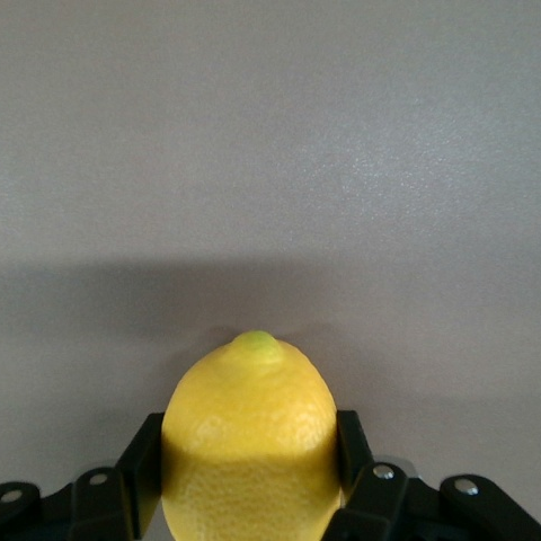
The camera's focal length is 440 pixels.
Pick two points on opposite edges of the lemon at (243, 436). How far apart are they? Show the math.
Real span ≈ 5.5 cm
Endpoints: (161, 436), (336, 436)
Span in the image = 336 - 161 = 175 px
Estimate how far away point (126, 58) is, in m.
0.16
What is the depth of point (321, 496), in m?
0.13
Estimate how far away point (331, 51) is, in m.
0.16
